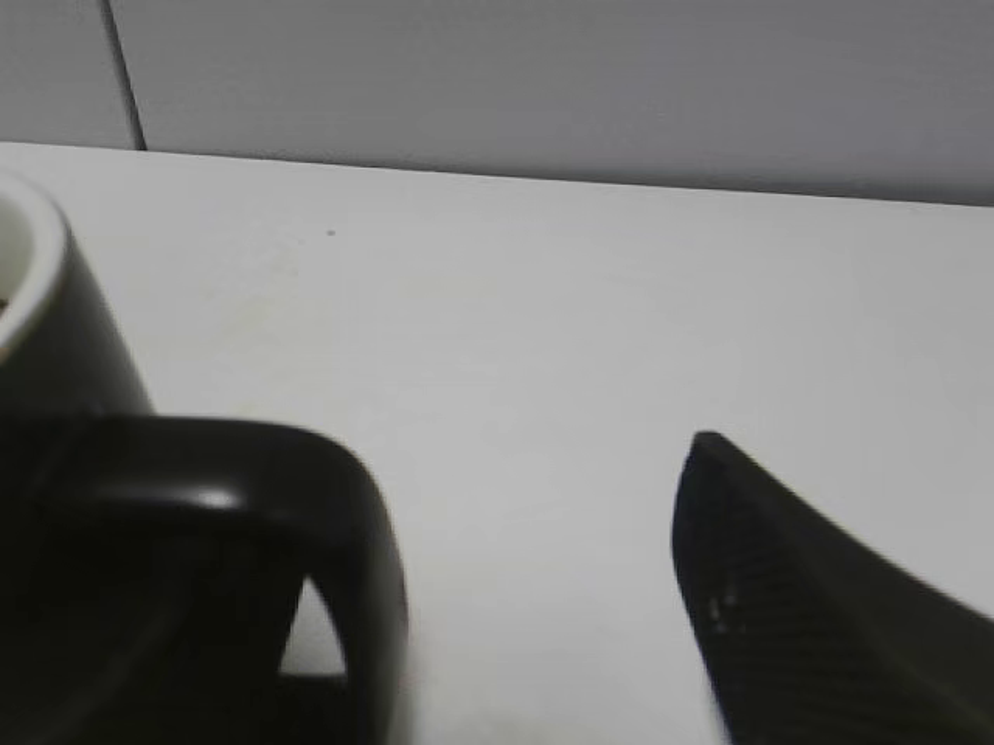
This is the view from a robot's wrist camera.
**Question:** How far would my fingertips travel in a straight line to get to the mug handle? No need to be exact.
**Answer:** The mug handle is 58 mm away.

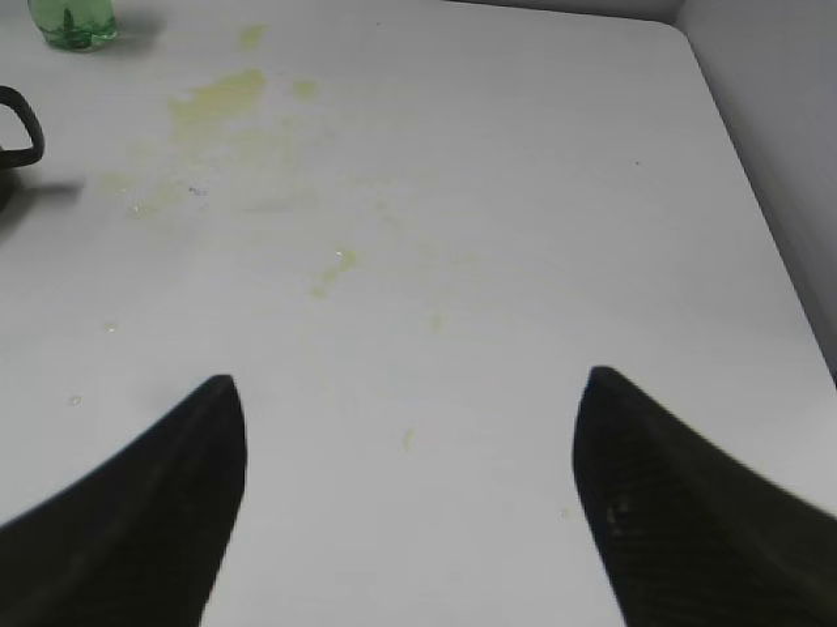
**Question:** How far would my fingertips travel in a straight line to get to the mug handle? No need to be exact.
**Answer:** The mug handle is 375 mm away.

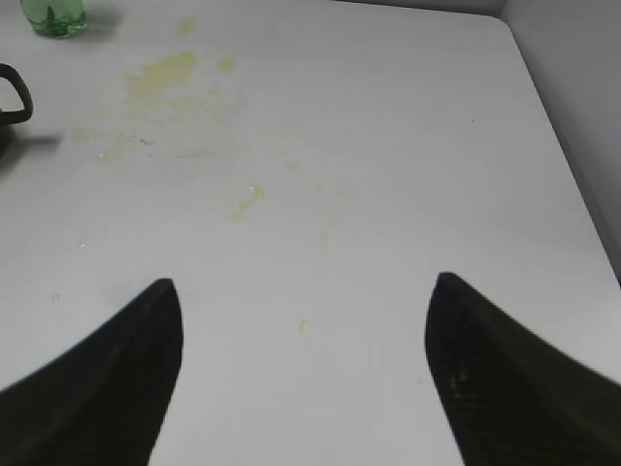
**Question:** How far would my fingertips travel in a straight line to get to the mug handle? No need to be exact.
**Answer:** The mug handle is 381 mm away.

